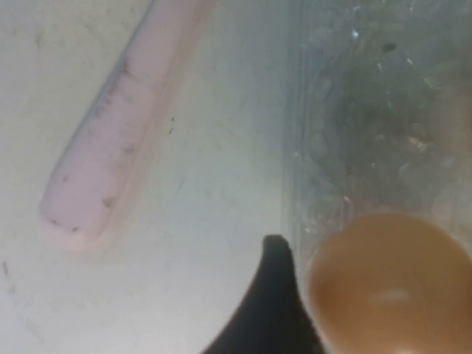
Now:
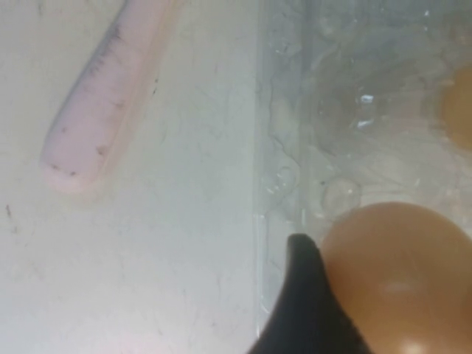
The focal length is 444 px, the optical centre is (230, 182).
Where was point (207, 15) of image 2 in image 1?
[231, 43]
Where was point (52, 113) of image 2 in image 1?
[54, 159]
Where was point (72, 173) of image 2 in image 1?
[74, 229]
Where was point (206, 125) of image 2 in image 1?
[231, 169]
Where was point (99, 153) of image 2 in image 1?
[106, 205]
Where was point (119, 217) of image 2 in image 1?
[129, 277]
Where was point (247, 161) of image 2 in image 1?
[279, 211]
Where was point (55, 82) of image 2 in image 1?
[57, 123]
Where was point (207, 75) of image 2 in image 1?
[231, 112]
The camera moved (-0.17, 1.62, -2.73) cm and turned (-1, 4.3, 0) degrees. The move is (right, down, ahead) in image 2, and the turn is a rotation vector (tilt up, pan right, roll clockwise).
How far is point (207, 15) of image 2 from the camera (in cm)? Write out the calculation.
Same point in image 1: (231, 43)
Lens distortion: small
With the camera's turn undone = (231, 43) rotated by (1, -4.3, 0) degrees = (198, 34)
Disparity in y = 34 − 15 = 19 px
Pixels from centre = 34 − 182 = -148 px
Depth = (focal length × move down − pixels from centre × move ahead) / disparity = (444 × 1.62 − (-148) × (-2.73)) / 19 = (719.28 − 404.04) / 19 = 315.24 / 19 = 16.6 cm
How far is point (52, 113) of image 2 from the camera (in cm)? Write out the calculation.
Same point in image 1: (54, 159)
Lens distortion: small
With the camera's turn undone = (54, 159) rotated by (1, -4.3, 0) degrees = (14, 150)
Disparity in x = 14 − 52 = -38 px
Pixels from centre = 14 − 230 = -216 px
Depth = (focal length × move right − pixels from centre × move ahead) / disparity = (444 × (-0.17) − (-216) × (-2.73)) / (-38) = (-75.48 − 589.68) / (-38) = -665.16 / (-38) = 17.5 cm
